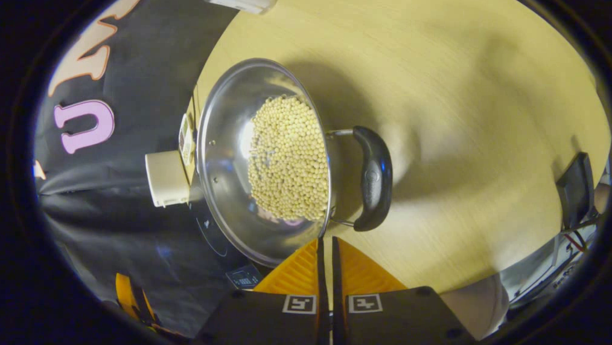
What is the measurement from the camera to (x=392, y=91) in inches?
6.21

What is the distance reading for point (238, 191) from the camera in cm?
30.7

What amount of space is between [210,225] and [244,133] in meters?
0.29

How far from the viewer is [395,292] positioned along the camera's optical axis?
0.206 feet

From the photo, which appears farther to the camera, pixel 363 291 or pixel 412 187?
pixel 412 187

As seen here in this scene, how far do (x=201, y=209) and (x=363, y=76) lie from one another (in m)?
0.49

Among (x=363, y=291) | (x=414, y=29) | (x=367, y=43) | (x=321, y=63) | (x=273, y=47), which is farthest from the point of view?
(x=273, y=47)

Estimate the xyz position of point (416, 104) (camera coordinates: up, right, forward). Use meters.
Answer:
(0.070, 0.100, 0.145)

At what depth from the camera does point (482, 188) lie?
115 millimetres

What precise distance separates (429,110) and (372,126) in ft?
0.20

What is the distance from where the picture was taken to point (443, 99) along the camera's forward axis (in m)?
0.13

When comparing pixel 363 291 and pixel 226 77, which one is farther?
pixel 226 77

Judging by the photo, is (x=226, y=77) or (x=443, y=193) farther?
(x=226, y=77)

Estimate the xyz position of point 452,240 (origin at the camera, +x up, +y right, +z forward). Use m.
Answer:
(-0.079, 0.141, 0.138)

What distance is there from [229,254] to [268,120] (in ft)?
1.15

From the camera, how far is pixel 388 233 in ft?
0.61

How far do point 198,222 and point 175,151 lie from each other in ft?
1.30

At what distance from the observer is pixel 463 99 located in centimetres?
11.4

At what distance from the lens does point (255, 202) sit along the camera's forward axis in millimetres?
298

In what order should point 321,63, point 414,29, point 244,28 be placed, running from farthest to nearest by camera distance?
point 244,28
point 321,63
point 414,29

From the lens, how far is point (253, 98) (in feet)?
0.82

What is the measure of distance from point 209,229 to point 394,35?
568mm

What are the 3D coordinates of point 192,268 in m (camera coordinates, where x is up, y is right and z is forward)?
(-0.553, -0.587, 0.742)
